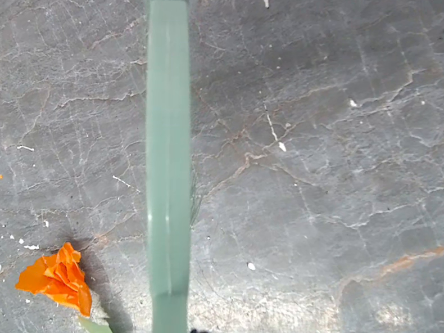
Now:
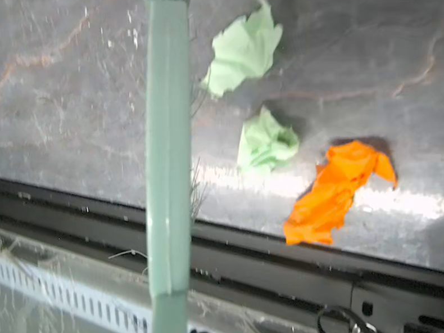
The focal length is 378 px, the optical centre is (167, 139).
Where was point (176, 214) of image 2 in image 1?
moved
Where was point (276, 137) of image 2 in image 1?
out of view
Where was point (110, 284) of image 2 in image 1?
out of view
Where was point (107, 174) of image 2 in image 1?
out of view
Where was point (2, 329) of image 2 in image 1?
out of view
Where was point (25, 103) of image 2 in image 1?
out of view
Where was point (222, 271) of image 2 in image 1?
out of view
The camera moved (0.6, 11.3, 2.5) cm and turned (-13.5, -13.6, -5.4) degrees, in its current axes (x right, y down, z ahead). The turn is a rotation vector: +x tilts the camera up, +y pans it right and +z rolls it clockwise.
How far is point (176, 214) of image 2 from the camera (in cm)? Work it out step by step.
In image 1: it moved, so can't triangulate
Estimated depth: about 8.0 cm
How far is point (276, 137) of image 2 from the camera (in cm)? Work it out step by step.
In image 1: out of view, so can't triangulate
Estimated depth: about 23.8 cm
